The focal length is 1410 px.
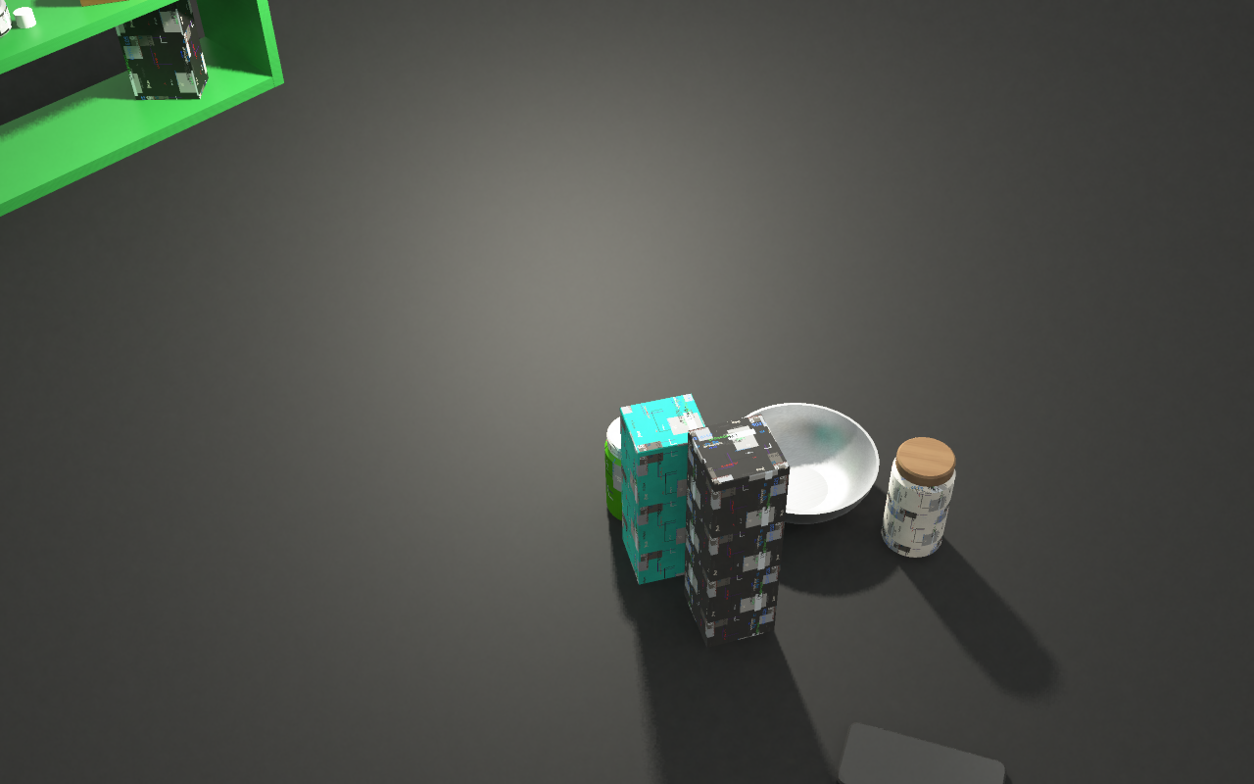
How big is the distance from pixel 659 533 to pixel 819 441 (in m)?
0.26

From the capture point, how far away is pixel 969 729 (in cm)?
130.1

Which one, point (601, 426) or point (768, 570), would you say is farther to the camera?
point (601, 426)

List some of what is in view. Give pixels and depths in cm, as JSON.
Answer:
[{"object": "jar", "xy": [919, 497], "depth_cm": 138.3}, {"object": "box", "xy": [655, 484], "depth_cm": 133.3}]

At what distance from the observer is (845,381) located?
1.65 meters

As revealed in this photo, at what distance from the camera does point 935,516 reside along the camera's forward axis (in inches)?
55.29

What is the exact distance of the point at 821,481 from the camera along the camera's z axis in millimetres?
1525

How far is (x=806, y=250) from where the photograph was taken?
1.83 m

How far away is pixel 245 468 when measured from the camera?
1.55 metres

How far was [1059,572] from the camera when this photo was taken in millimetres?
1434

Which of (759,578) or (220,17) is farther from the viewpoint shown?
(220,17)

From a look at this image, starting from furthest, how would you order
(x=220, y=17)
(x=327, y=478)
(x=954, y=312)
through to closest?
(x=220, y=17) → (x=954, y=312) → (x=327, y=478)

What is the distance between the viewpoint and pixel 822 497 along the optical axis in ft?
4.95

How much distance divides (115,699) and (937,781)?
767 millimetres

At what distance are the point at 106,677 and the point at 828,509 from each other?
0.74 m

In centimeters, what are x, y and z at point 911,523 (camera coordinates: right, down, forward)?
(28.5, 13.2, 141.1)

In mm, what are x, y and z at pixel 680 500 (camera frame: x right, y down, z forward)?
(51, 104, 1358)

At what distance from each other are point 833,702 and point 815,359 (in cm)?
48.2
